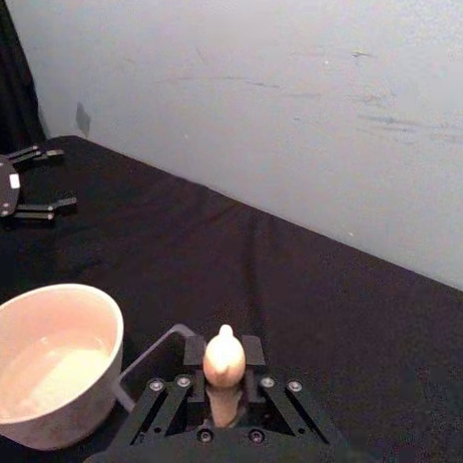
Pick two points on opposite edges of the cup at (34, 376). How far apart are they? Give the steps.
Actual span ≈ 12.7 cm
Edge pixels: (5, 436), (80, 285)
Span in the image = √((80 − 5)² + (436 − 285)²) = 169 px
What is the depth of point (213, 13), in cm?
47.8
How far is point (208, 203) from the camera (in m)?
0.59
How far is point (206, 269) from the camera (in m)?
0.47
